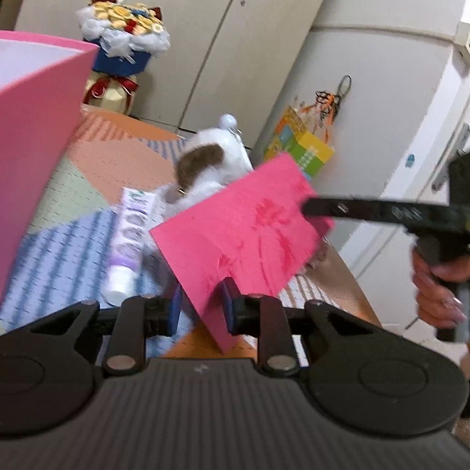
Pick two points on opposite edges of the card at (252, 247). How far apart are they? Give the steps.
True size ≈ 8.3 cm
Opposite edges: (217, 192), (280, 292)
Size in the image = √((280 - 217)² + (292 - 192)²) = 118 px
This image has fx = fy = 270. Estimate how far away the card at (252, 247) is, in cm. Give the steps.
Depth = focal length · true size / size in the image = 270 · 8.3 / 118 = 19.0 cm
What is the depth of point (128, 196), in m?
0.232
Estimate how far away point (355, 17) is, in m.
0.646
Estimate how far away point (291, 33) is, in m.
0.840
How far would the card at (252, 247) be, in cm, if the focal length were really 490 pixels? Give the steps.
Depth = focal length · true size / size in the image = 490 · 8.3 / 118 = 34.5 cm
